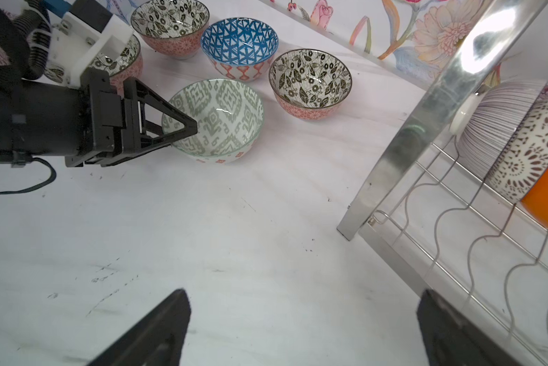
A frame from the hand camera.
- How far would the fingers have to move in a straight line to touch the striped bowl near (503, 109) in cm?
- 26.6 centimeters
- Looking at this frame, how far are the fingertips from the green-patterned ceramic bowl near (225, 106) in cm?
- 29.2 centimeters
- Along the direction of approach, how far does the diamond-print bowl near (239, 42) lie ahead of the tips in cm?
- 39.3 centimeters
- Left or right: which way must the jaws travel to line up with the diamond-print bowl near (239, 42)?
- left
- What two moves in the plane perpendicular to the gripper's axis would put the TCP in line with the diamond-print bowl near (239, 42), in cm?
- left by 10.3 centimeters / up by 8.5 centimeters
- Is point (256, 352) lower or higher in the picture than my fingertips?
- lower
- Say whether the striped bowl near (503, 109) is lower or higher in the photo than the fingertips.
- higher
